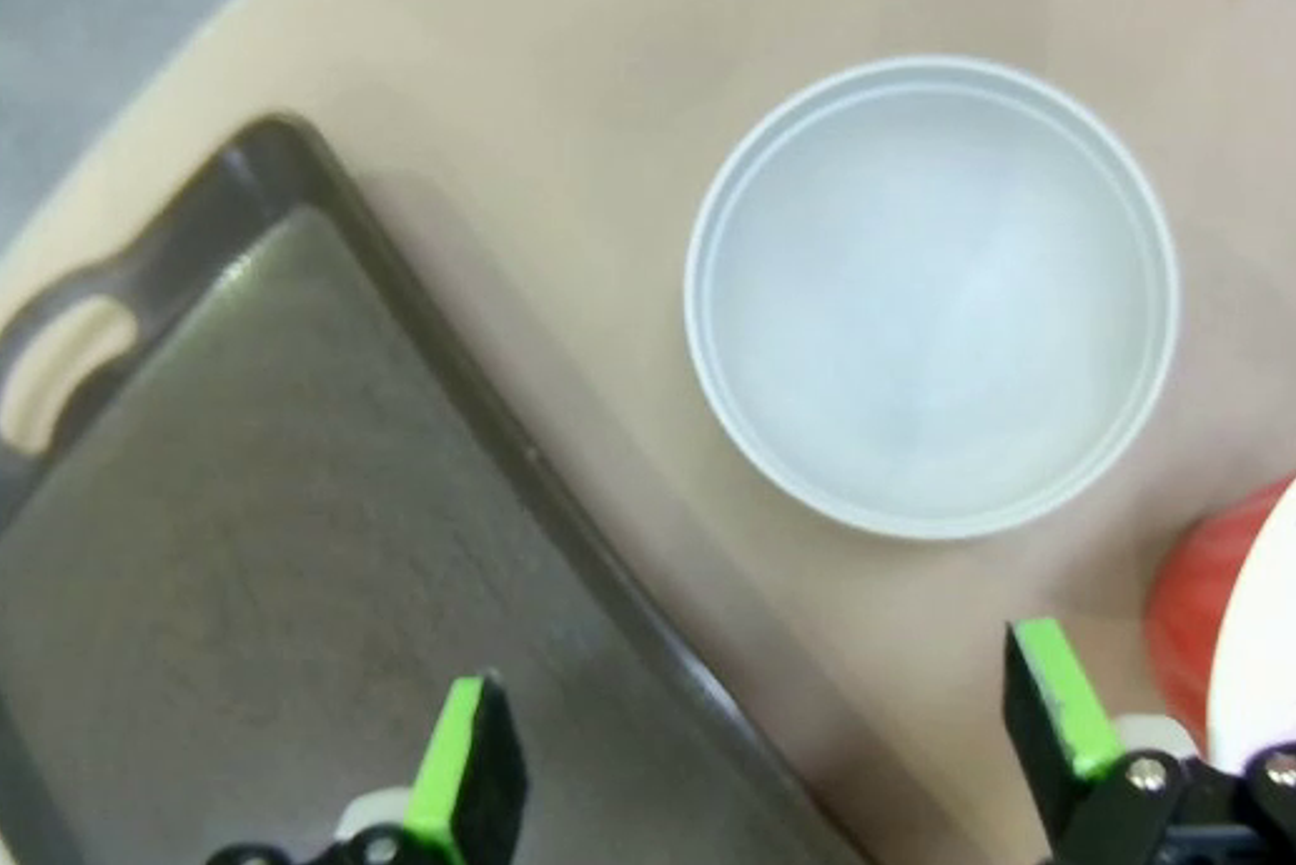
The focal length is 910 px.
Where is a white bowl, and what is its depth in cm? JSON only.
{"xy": [933, 299], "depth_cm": 24.2}
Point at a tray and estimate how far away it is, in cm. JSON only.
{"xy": [204, 613], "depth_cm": 25.4}
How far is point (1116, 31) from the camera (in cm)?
25.2
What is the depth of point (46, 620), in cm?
26.4
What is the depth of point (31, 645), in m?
0.263
